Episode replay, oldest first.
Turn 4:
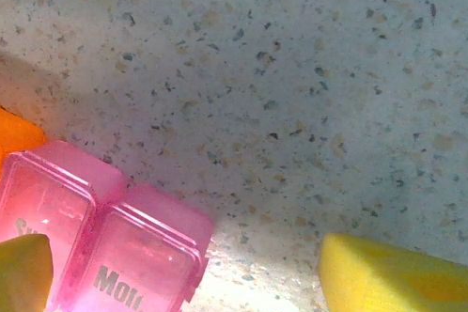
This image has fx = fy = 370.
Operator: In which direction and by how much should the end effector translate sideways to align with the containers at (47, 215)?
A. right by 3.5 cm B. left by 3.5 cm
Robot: B
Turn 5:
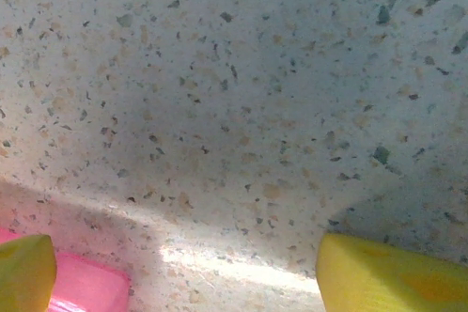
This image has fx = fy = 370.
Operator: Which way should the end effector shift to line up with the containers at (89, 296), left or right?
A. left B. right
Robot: A
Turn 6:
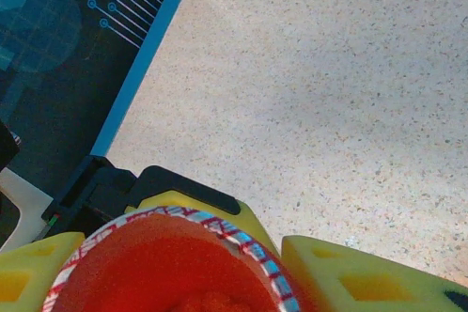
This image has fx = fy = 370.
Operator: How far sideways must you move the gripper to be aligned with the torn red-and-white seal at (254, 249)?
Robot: right by 1.1 cm
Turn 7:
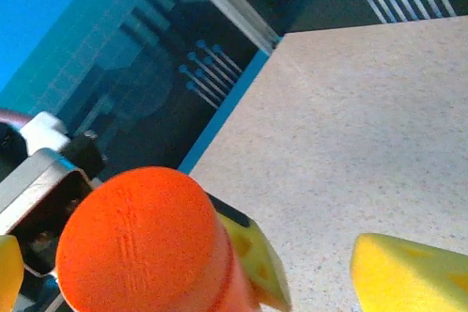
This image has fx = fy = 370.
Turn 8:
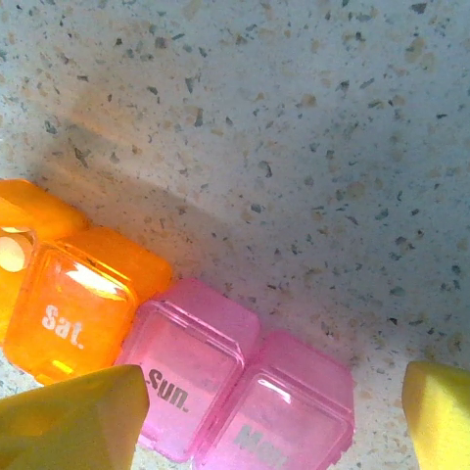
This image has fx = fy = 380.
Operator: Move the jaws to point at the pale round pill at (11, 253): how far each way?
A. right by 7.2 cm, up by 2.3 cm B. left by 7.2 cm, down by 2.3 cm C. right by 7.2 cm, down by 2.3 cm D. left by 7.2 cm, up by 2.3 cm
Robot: D
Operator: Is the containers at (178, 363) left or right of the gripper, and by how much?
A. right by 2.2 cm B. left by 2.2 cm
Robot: B
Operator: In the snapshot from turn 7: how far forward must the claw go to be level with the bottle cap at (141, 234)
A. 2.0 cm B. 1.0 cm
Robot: B
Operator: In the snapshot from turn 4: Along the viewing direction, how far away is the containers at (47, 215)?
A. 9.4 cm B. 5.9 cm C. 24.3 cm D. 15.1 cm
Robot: A
